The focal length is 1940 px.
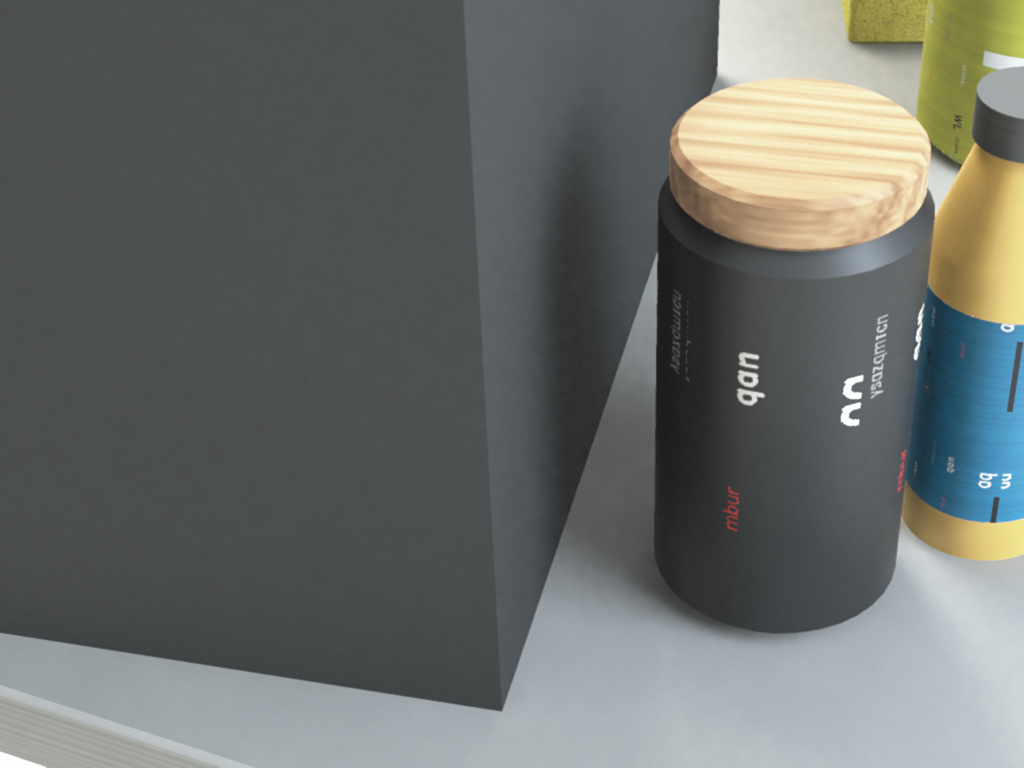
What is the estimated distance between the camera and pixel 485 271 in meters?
0.456

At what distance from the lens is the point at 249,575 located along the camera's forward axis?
0.528 metres

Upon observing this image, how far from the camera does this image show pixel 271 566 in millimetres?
524

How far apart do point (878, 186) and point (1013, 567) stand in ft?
0.519

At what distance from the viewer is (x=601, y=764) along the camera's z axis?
20.47 inches

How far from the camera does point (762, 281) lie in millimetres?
479

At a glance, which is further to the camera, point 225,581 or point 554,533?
point 554,533

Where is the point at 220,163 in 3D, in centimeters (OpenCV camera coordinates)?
(-6.8, -5.1, 44.8)

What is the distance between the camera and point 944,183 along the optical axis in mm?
751

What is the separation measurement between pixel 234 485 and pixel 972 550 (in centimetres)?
22.2

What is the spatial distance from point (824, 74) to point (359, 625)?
0.397 meters

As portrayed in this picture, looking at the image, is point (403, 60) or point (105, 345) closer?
point (403, 60)

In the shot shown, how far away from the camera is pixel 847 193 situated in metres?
0.470

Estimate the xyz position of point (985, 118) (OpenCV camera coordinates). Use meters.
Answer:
(0.124, -0.070, 0.508)

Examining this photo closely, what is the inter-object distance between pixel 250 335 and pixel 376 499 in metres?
0.056

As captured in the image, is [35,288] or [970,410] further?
[970,410]

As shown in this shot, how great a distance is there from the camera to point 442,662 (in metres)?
0.530

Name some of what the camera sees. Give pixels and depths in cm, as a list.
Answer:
- jar (788,349): 49.0 cm
